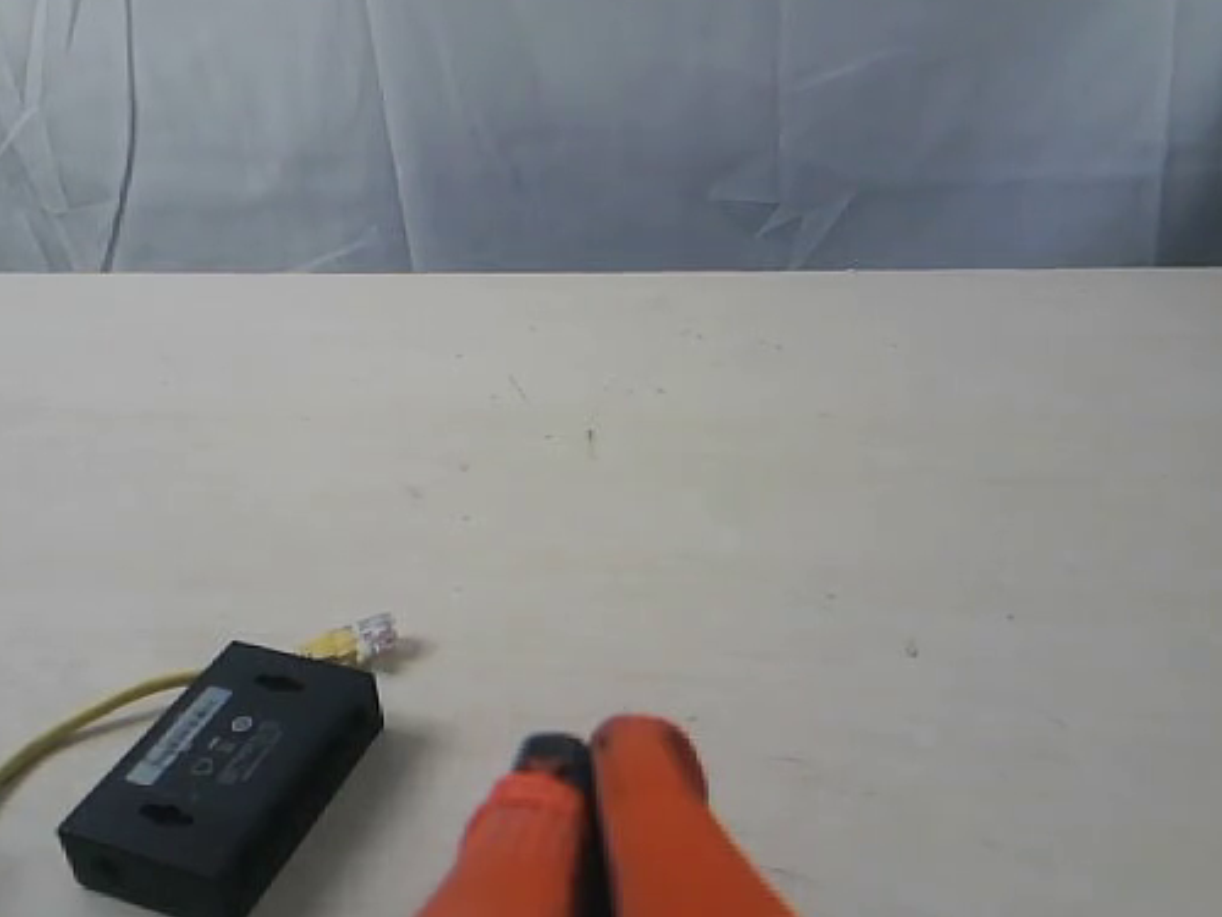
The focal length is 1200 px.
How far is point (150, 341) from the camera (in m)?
0.65
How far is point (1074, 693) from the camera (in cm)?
38.5
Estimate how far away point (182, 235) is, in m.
0.87
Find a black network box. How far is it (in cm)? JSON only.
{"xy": [230, 778], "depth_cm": 34.6}
